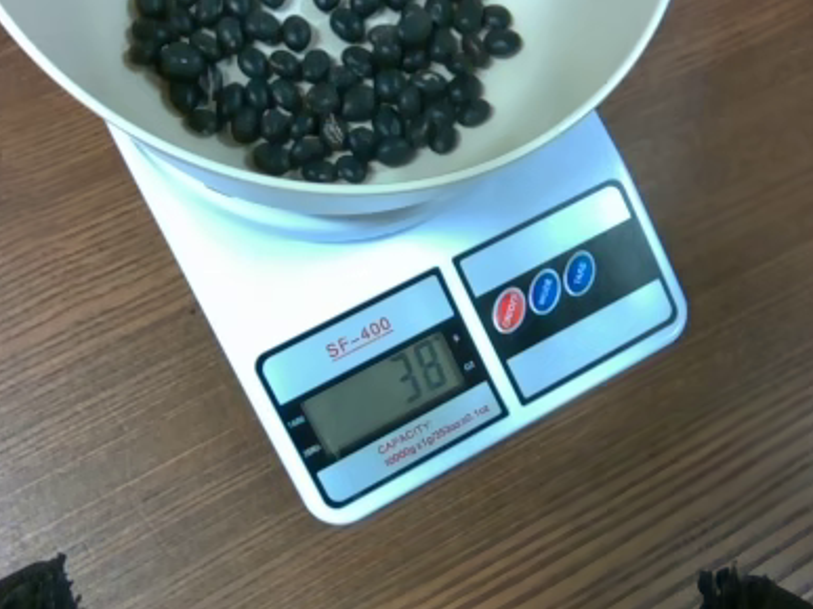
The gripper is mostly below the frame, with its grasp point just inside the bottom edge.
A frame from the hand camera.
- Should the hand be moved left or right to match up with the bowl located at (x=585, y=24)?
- The answer is right.
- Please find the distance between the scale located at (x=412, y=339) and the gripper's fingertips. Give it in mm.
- My estimate: 136 millimetres.
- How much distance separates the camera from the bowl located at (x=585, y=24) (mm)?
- Estimated at 185 millimetres.
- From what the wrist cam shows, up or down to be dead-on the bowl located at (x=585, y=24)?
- Up from the camera's view.
